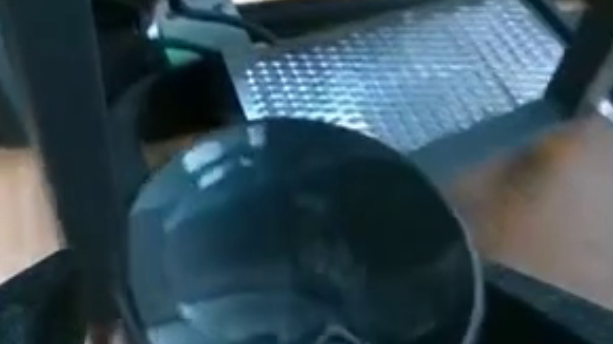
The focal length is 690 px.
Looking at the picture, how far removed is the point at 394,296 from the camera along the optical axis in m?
0.083

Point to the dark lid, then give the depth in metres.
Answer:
(214, 203), 0.088 metres

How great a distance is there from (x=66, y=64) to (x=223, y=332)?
36mm

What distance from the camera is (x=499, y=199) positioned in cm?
23.7

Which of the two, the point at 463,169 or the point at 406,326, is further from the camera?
the point at 463,169

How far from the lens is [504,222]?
23.1 cm

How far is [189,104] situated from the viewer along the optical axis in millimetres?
372

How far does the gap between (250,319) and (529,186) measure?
0.593 feet

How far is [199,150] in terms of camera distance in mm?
93

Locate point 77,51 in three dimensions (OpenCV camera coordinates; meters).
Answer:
(-0.027, -0.014, 0.077)

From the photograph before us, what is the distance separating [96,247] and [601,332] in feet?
0.211

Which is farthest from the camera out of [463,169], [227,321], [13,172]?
[13,172]

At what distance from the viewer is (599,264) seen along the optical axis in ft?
0.731

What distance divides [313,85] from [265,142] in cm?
25.2

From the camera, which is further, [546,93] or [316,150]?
[546,93]

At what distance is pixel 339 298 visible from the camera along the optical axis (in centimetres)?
8.2

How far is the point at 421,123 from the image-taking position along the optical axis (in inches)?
13.01

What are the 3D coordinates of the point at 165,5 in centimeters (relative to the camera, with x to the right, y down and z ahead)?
(-7.8, -9.2, 37.1)
